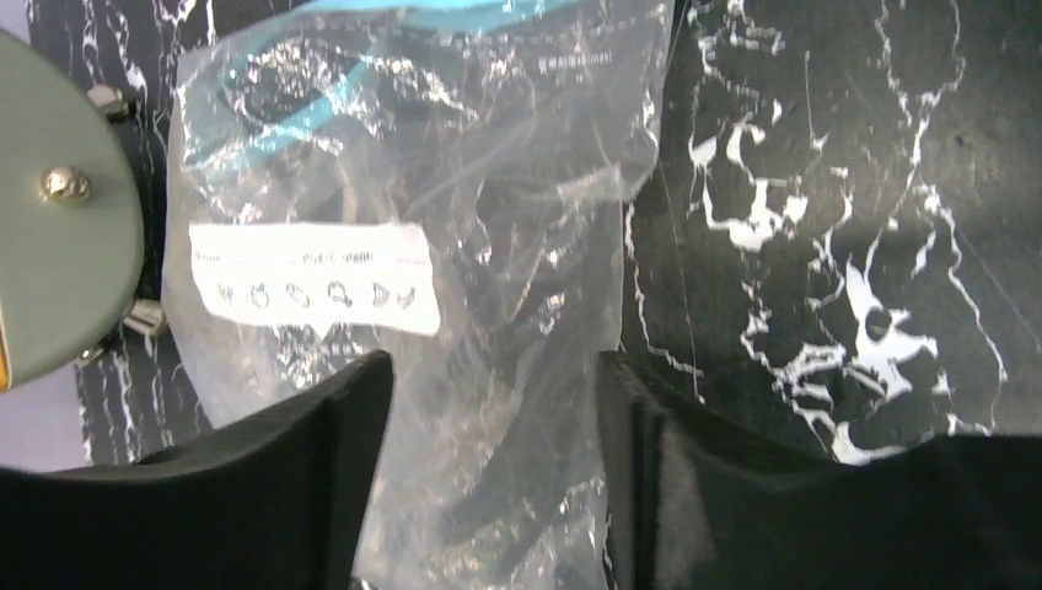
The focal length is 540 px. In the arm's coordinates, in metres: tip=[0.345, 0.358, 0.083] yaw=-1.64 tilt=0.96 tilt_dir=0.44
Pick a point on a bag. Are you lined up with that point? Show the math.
Bag: at (312, 248)
Going straight down, the gripper lands at: (592, 334)
Offset right in the image ≈ -0.084 m
Offset up in the image ≈ 0.032 m
Image right, in the arm's axes = (cos(yaw), sin(yaw)) = (cos(-1.64), sin(-1.64)) = (-0.069, -0.998)
Image up, in the arm's axes = (-sin(yaw), cos(yaw)) = (0.998, -0.069)
Move = offset right × image right + offset up × image up = -0.084 × (-0.069, -0.998) + 0.032 × (0.998, -0.069) = (0.038, 0.082) m
Goal = tip + move = (0.345, 0.358) + (0.038, 0.082) = (0.383, 0.440) m
Length of the move = √(0.038² + 0.082²) = 0.090 m
Lined up (within 0.02 m)? 0.090 ≥ 0.02, so no
